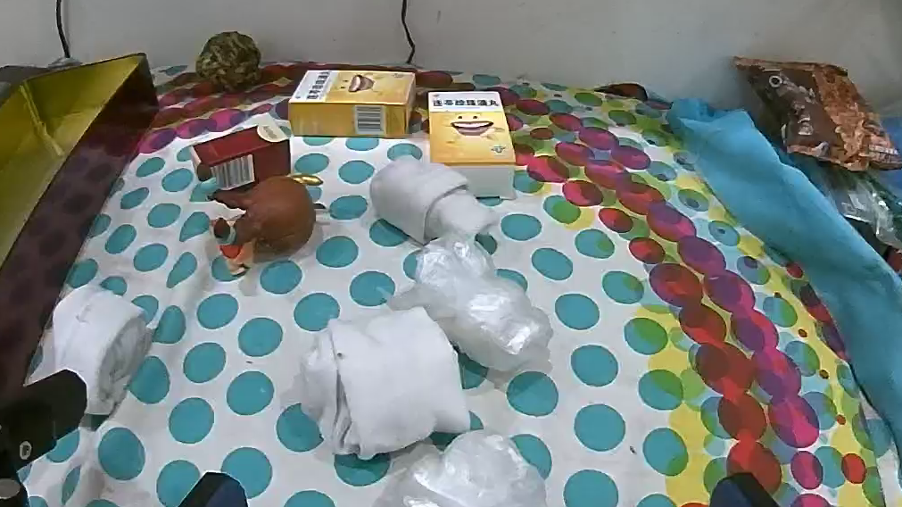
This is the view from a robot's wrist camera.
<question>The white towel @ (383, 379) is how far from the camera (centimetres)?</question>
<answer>20.7 centimeters</answer>
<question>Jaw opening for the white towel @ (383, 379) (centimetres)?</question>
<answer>6.5 centimeters</answer>
